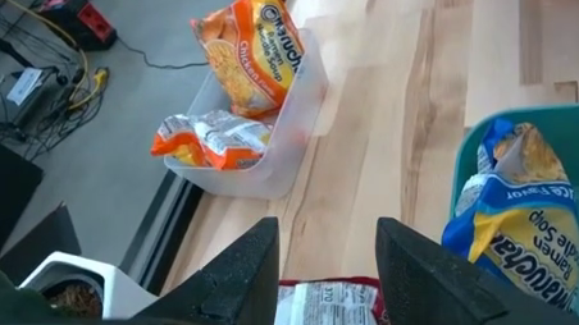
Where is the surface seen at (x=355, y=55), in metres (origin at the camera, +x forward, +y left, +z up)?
(0.489, -0.078, 0.126)

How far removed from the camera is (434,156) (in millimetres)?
365

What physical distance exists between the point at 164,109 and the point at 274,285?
229.0cm

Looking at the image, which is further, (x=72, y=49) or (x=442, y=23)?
(x=72, y=49)

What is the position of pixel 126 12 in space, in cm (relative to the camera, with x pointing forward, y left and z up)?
(332.1, 131.2, 121.0)

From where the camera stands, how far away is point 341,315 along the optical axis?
0.29 m

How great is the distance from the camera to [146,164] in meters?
2.04

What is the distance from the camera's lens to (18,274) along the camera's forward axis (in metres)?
1.97

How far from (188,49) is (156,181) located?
0.98 metres

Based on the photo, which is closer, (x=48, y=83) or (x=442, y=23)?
(x=442, y=23)

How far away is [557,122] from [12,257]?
7.999ft

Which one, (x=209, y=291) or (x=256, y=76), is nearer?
(x=209, y=291)

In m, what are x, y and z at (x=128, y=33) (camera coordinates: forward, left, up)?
(3.068, 1.192, 0.955)

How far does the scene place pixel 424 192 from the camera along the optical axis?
0.35 m

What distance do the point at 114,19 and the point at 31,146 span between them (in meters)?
1.25

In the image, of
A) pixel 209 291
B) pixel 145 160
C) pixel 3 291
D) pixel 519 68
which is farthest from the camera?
pixel 145 160

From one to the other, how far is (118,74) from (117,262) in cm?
148.8

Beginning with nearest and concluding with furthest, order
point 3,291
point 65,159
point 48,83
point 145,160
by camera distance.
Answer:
point 3,291
point 145,160
point 65,159
point 48,83

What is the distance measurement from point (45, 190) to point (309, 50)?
7.739 feet

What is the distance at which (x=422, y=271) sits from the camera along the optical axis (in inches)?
3.00

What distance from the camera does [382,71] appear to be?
45.4 cm

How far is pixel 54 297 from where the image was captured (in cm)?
28.8

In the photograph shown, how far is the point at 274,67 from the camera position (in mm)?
449
